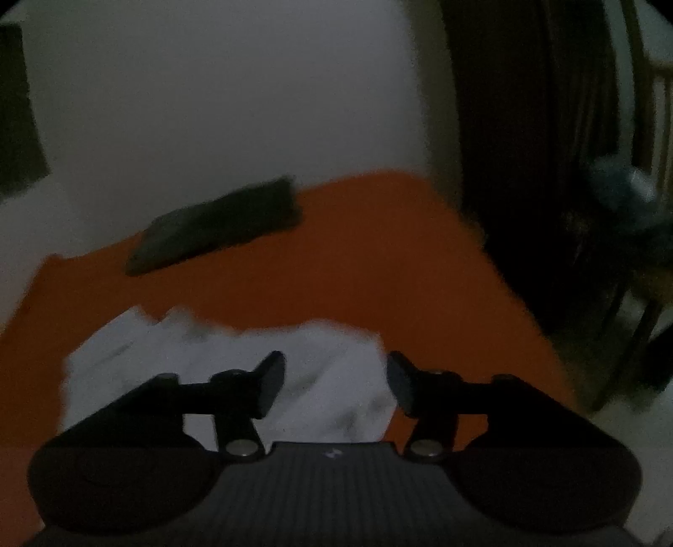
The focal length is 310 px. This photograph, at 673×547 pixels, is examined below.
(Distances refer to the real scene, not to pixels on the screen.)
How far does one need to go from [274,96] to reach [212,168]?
0.368m

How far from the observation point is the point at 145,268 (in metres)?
0.797

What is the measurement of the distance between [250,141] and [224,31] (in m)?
0.459

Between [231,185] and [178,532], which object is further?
[231,185]

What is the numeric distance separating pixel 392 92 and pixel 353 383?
1.093 m

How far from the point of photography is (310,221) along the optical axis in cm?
80.8

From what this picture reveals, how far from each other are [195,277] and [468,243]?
61.7 cm

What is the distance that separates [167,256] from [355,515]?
912 millimetres

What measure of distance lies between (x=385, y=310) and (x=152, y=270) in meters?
0.675

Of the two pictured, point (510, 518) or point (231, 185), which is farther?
point (231, 185)

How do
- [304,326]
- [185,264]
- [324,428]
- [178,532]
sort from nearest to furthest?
[178,532] → [324,428] → [304,326] → [185,264]

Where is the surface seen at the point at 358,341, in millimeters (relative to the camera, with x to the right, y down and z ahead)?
(29, 77, 434)

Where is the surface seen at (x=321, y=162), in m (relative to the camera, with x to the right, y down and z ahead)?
(-0.062, -0.480, 1.158)

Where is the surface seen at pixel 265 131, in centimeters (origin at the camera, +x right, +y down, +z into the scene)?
(-27.1, -57.8, 105.3)

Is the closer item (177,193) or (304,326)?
(304,326)

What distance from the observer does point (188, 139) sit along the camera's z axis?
3.329ft

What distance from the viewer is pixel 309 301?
54.1cm

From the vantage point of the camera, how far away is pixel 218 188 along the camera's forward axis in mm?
1151

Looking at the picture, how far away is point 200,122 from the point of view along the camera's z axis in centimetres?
98.5

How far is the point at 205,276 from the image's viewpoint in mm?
690

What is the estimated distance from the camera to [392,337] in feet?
1.442

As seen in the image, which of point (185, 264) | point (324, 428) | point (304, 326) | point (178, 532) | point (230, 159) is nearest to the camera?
point (178, 532)

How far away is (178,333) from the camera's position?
0.500m
